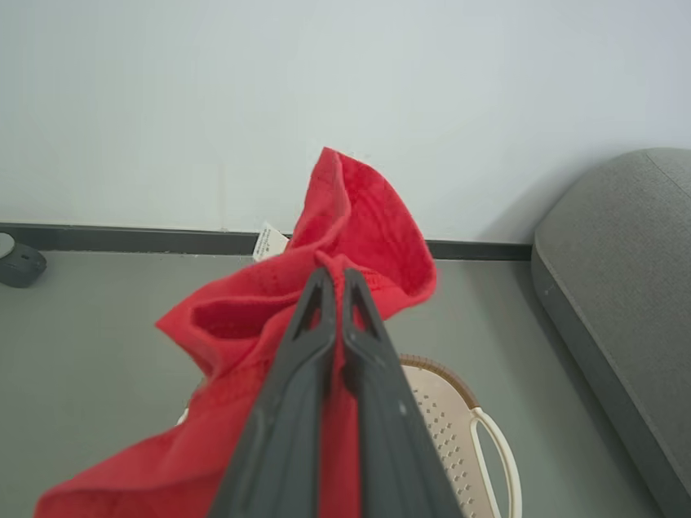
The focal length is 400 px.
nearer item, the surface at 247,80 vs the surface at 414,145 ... The surface at 247,80.
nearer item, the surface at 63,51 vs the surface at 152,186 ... The surface at 63,51.
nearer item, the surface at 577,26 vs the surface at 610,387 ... The surface at 577,26.
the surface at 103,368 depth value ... 0.465 m.
